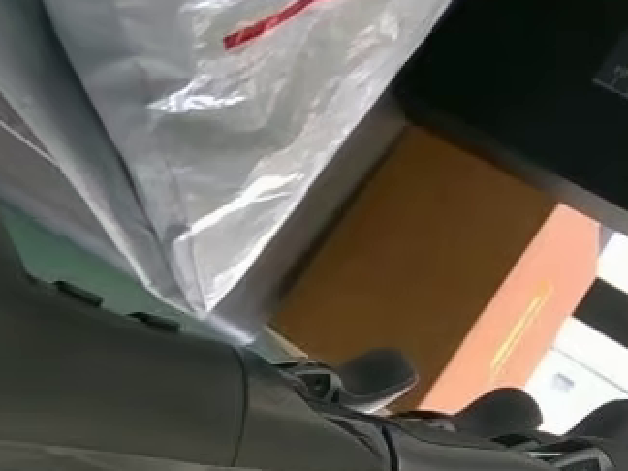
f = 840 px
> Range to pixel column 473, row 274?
44.6 cm.
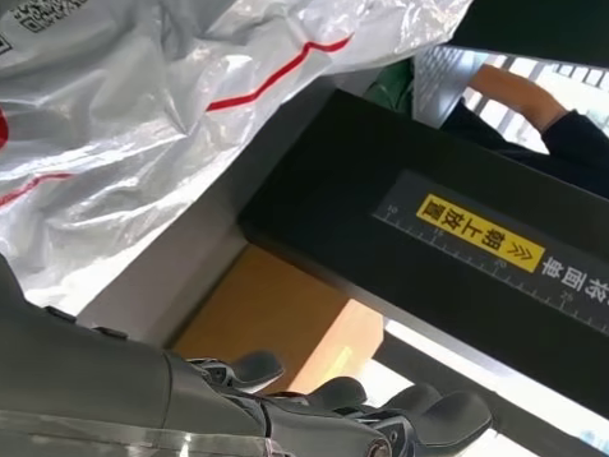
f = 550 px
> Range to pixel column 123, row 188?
22.1 cm.
